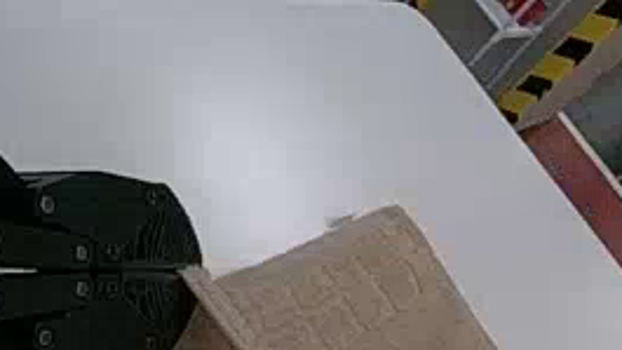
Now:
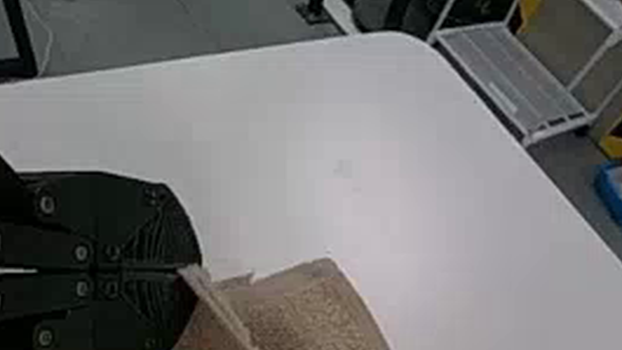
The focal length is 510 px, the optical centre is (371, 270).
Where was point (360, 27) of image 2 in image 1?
out of view
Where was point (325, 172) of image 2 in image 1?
[380, 92]
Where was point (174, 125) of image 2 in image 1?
[285, 45]
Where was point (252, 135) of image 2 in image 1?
[332, 60]
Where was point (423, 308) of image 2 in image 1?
[449, 183]
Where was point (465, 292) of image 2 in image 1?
[470, 178]
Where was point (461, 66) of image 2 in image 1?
hidden
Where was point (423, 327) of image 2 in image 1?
[451, 194]
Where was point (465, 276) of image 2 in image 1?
[468, 169]
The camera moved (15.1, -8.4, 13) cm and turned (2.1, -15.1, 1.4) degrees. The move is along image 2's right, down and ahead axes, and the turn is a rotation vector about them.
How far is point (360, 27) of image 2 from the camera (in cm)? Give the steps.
In image 1: out of view, so can't triangulate
Depth ~ 185.6 cm
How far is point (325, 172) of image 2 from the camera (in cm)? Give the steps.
In image 1: (380, 92)
Lens distortion: small
With the camera's turn undone = (380, 92) rotated by (-2.1, 15.1, -1.4) degrees = (513, 104)
Shift in x = 513 - 325 = 188 px
Pixels from centre = 513 - 371 = 142 px
Depth = (focal length * move right - pixels from centre * move ahead) / shift = (510 * 15.1 - 142 * 13) / 188 = (7701 - 1846) / 188 = 5855 / 188 = 31.1 cm
